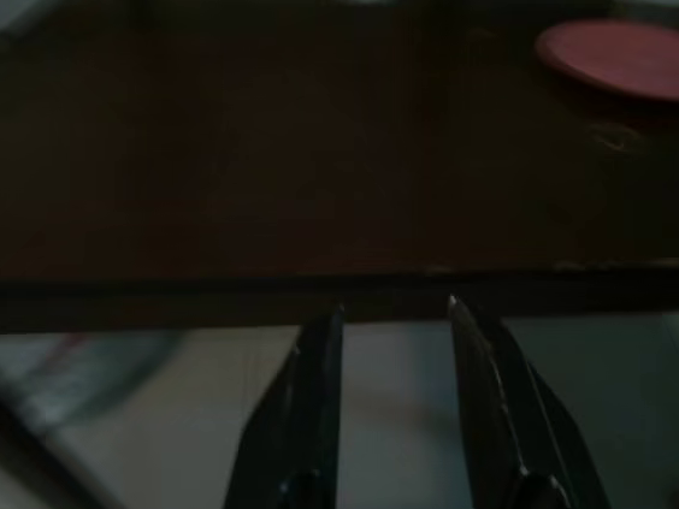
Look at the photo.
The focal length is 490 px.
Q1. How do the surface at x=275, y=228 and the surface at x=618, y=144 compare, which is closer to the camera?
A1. the surface at x=275, y=228

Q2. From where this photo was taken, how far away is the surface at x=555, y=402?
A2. roughly 0.079 meters

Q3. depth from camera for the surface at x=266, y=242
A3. roughly 0.328 meters

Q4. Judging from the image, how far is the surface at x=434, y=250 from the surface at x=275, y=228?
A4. roughly 0.108 meters

